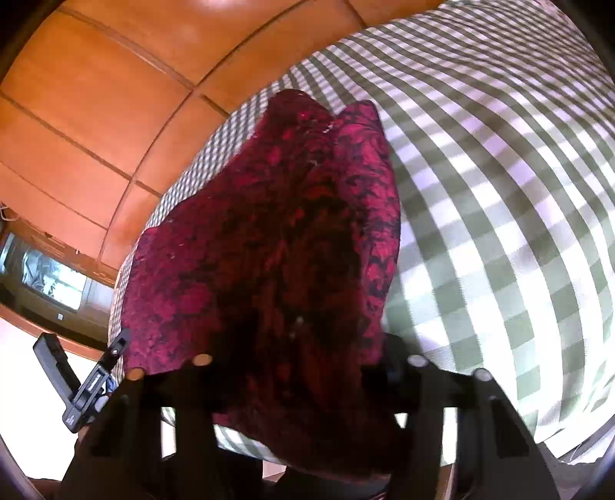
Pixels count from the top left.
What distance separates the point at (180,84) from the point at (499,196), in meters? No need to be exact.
They're about 0.63 meters apart.
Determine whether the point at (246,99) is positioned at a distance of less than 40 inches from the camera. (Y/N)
Y.
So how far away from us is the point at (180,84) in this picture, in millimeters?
That's 389 millimeters.
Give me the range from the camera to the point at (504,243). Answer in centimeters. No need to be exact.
It's about 9 centimeters away.
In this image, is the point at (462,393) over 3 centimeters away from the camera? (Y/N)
Y.
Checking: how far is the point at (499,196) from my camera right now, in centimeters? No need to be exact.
Roughly 9 centimeters from the viewpoint.
